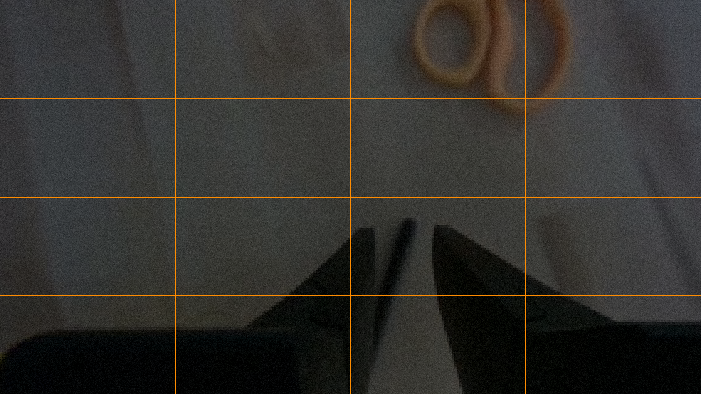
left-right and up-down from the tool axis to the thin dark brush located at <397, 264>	Left: 0.1 inches, then down: 0.8 inches
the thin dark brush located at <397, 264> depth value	5.5 inches
